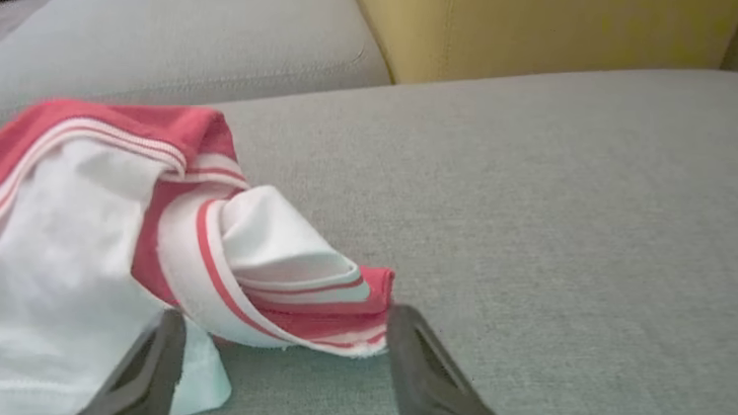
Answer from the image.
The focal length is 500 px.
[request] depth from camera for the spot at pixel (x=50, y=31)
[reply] The depth is 25.1 inches.
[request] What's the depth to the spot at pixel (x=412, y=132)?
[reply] It's 12.7 inches away.
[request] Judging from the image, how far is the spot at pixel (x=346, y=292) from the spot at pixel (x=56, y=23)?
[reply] Looks like 28.4 inches.
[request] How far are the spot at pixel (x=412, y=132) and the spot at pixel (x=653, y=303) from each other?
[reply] That's roughly 6.5 inches.
